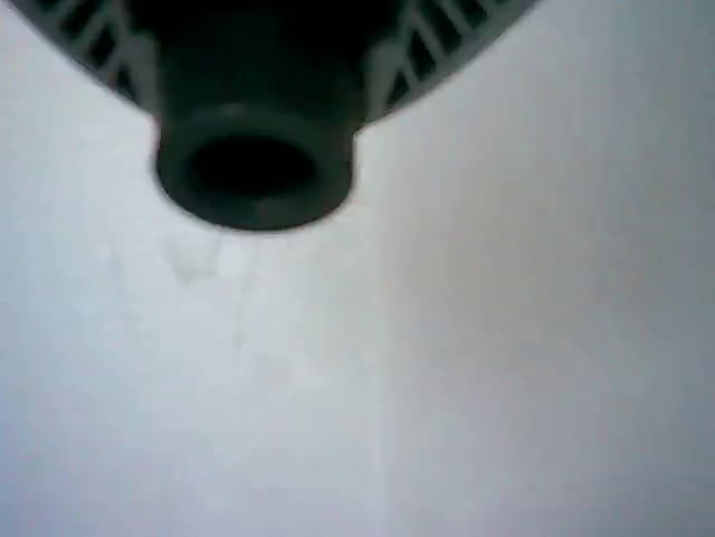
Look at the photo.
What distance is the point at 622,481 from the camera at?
22.2 centimetres.

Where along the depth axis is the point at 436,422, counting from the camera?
22.9 centimetres.

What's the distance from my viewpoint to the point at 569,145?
24.3 centimetres.

